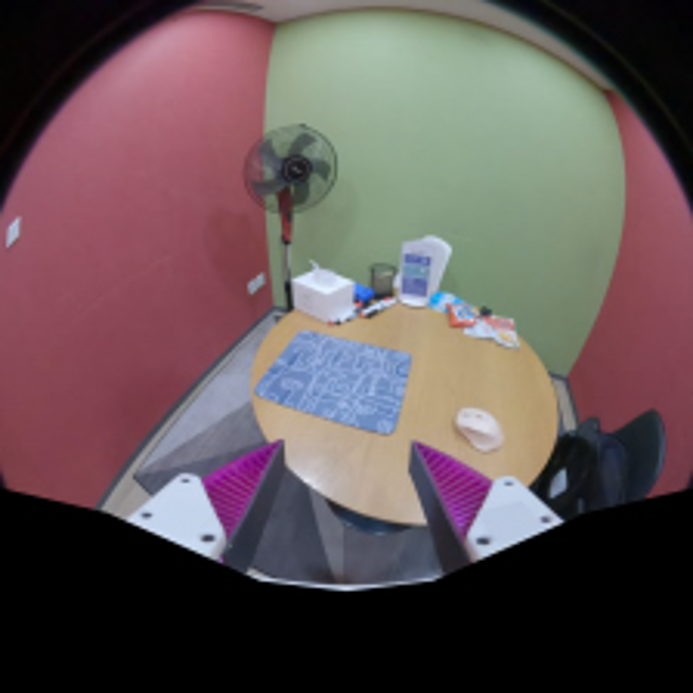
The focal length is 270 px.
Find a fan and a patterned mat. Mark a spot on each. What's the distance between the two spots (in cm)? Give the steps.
Fan: at (292, 174), depth ~ 98.5 cm
Patterned mat: at (338, 378), depth ~ 59.1 cm
Gap in the image plane ~ 84.0 cm
Depth gap = 98.5 - 59.1 = 39.4 cm
Straight-line distance = sqrt(gap in the image plane**2 + depth gap**2) = sqrt(84.0**2 + 39.4**2) = 92.8 cm
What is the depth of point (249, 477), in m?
0.115
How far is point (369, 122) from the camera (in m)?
1.108
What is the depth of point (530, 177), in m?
0.994
